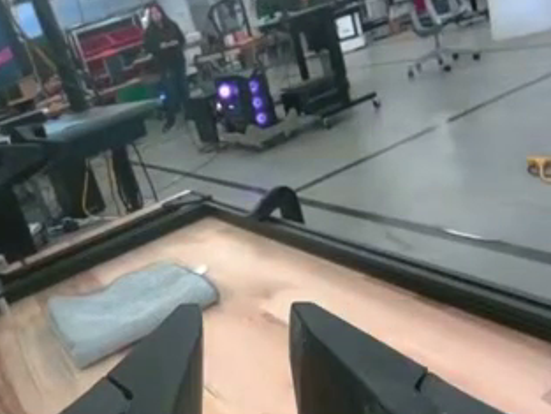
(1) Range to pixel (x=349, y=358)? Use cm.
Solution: 8
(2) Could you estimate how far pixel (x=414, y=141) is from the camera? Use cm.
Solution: 392
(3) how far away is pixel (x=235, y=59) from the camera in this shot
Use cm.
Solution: 516
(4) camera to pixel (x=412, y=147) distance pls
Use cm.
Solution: 385
